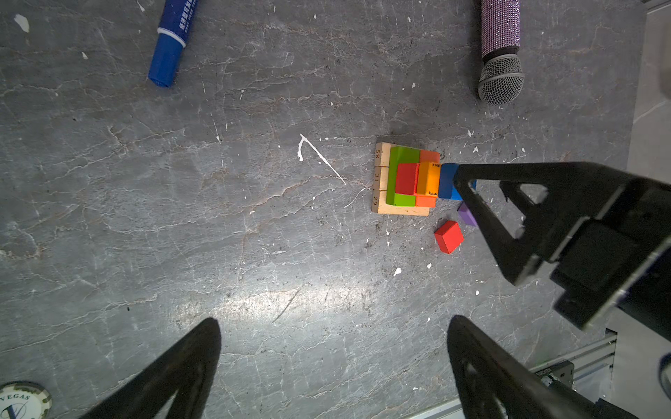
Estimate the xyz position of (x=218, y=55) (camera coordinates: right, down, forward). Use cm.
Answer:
(-10.2, -11.6, 20.5)

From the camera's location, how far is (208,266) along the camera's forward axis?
21.4cm

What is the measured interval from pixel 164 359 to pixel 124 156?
0.179m

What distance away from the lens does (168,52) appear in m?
0.179

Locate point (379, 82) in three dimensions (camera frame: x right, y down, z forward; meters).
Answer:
(0.050, -0.123, 0.268)

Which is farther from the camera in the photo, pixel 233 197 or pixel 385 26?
pixel 385 26

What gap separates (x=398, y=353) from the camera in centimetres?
30.9

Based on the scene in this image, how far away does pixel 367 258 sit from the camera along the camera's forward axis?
280 millimetres

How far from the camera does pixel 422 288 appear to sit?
12.45 inches

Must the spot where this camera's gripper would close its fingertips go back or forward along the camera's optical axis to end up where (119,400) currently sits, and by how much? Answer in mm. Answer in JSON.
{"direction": "back", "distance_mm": 37}

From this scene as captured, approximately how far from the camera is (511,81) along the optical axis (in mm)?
286

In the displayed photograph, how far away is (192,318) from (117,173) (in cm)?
13.1

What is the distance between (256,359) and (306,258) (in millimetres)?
106

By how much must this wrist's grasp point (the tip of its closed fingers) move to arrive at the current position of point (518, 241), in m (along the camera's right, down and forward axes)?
(0.104, -0.028, 0.039)

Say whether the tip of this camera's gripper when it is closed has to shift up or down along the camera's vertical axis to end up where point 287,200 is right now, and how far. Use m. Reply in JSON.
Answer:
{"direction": "up", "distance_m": 0.049}

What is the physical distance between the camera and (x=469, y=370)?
8.2 centimetres

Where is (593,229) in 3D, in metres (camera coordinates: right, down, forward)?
(0.117, 0.013, 0.107)

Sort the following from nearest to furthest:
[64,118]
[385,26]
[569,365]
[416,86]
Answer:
[64,118]
[385,26]
[416,86]
[569,365]

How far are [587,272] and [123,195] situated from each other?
29.6 cm

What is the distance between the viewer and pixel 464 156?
0.329 meters

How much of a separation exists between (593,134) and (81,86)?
0.755 metres

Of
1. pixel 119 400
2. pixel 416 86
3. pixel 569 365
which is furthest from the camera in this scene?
pixel 569 365

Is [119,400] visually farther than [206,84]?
No

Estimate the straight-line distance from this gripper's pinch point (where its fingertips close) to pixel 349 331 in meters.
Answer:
0.208

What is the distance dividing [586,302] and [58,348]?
33.9cm

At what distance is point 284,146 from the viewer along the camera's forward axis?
23.3 centimetres

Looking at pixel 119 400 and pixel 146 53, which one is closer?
pixel 119 400
